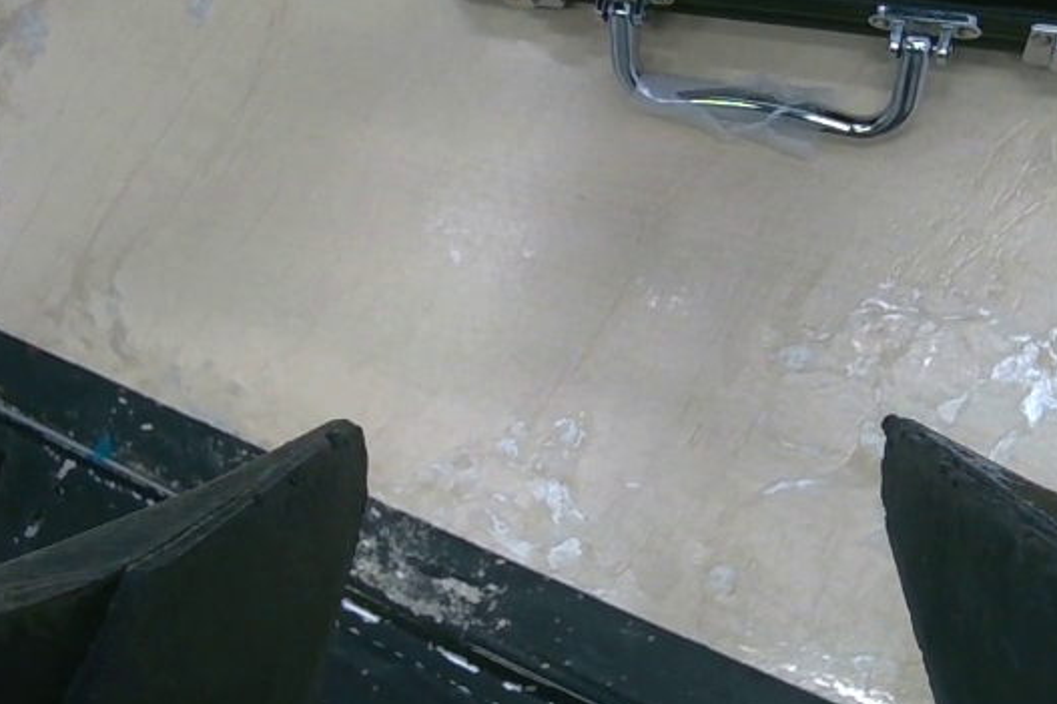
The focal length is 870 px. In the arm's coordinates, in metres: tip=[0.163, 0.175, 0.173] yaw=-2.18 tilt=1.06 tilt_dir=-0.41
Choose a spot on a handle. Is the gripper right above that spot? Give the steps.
Handle: at (923, 37)
Where the gripper would land: (780, 464)
Offset right in the picture ~ 0.057 m
Offset up in the picture ~ 0.132 m
Picture right, in the arm's axes = (cos(yaw), sin(yaw)) = (cos(-2.18), sin(-2.18)) = (-0.572, -0.820)
Picture up, in the arm's axes = (-sin(yaw), cos(yaw)) = (0.820, -0.572)
Move = offset right * picture right + offset up * picture up = 0.057 * (-0.572, -0.820) + 0.132 * (0.820, -0.572) = (0.076, -0.122) m
Target = tip + move = (0.163, 0.175) + (0.076, -0.122) = (0.239, 0.053) m
Length of the move = sqrt(0.076**2 + (-0.122)**2) = 0.144 m
Lined up (within 0.02 m)? 0.144 >= 0.02, so no
